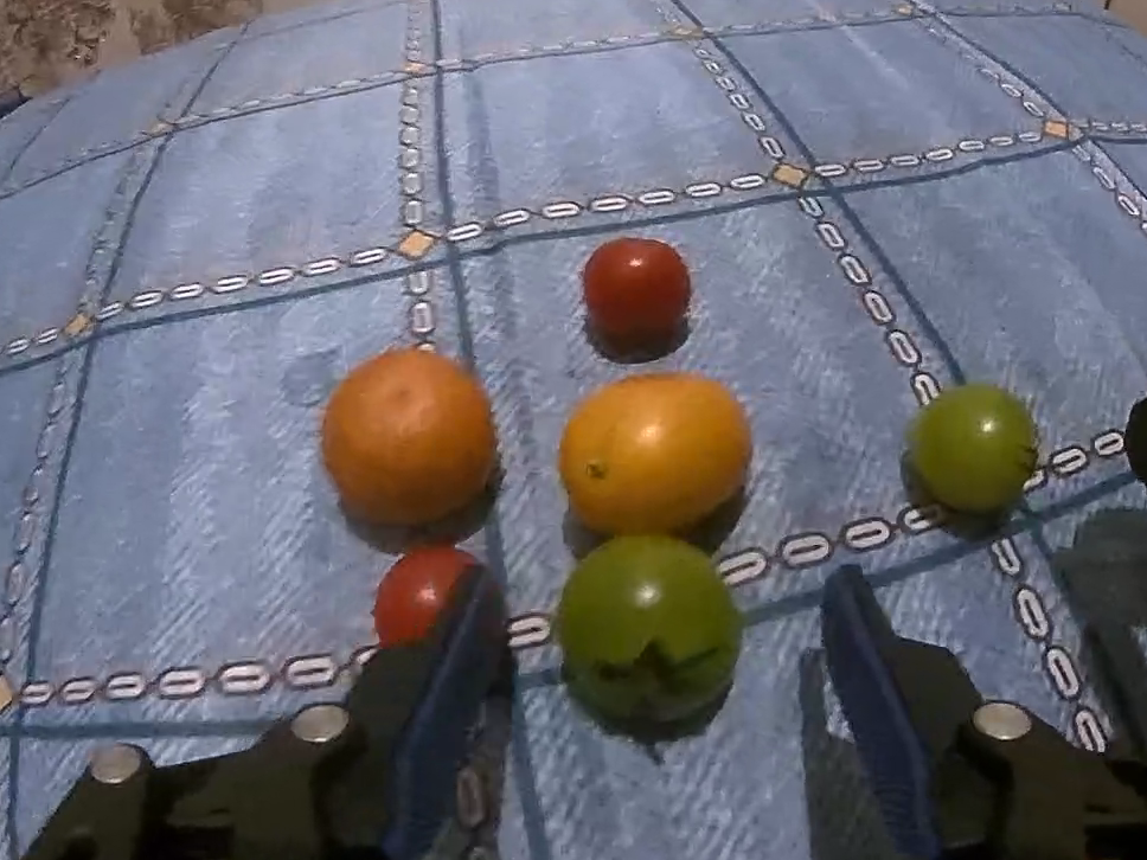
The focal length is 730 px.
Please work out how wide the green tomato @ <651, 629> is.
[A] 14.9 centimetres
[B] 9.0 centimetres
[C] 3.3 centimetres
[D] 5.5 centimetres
[C] 3.3 centimetres

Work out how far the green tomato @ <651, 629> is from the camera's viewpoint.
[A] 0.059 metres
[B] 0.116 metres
[B] 0.116 metres

